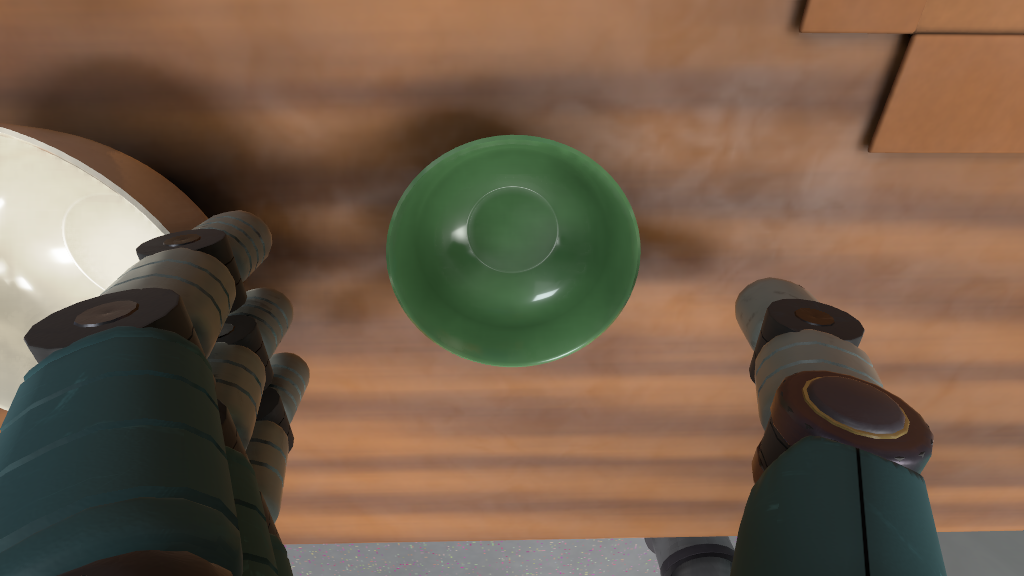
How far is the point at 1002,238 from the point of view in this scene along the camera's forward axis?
238mm

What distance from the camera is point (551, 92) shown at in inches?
7.89

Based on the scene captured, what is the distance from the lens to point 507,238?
22.7cm

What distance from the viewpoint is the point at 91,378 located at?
0.077 metres

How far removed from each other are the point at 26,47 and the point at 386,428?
265 mm

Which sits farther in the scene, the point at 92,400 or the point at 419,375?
the point at 419,375

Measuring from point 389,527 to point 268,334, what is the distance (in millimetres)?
250

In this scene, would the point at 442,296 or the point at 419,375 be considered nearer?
the point at 442,296

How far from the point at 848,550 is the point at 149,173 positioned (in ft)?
0.854

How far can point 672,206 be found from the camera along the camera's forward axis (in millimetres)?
227

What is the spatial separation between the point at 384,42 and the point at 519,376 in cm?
19.9

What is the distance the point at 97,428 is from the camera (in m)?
0.067

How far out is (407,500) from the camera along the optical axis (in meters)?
0.338

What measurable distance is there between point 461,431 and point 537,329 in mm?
121

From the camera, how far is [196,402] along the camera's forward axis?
0.083 meters

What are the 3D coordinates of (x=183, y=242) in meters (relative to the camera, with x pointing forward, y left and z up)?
(0.143, 0.110, 0.015)

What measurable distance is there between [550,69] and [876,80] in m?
0.152

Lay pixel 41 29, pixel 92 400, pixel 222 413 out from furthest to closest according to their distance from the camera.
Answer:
pixel 41 29
pixel 222 413
pixel 92 400

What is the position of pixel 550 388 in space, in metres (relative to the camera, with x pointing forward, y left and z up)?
(0.285, -0.026, -0.067)

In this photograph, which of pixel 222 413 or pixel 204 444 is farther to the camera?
pixel 222 413

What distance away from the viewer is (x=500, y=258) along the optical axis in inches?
9.15

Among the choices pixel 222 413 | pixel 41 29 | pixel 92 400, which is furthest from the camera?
pixel 41 29

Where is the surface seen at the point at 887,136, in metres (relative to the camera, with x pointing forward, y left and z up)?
(0.205, -0.179, 0.072)
